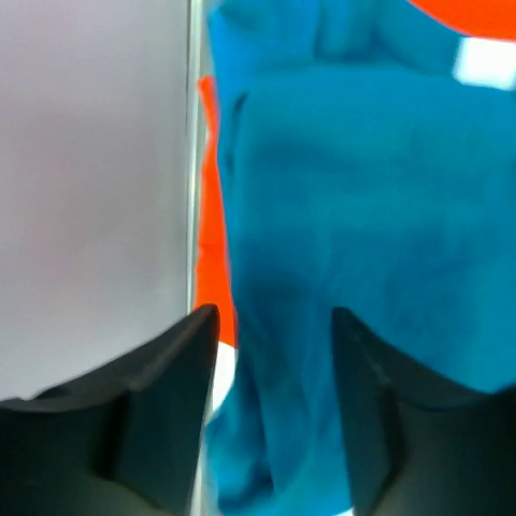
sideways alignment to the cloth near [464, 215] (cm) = right by 8
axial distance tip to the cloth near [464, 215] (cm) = 5
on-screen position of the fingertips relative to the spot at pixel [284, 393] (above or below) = above
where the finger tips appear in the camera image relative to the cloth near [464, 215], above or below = below
